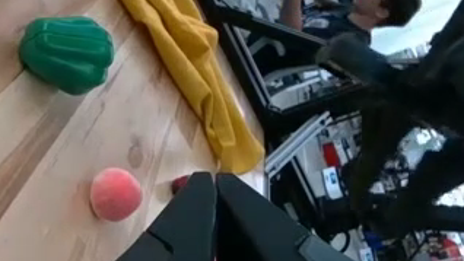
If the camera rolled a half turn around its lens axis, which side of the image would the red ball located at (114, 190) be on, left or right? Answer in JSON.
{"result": "right"}
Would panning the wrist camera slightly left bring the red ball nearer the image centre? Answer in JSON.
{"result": "yes"}
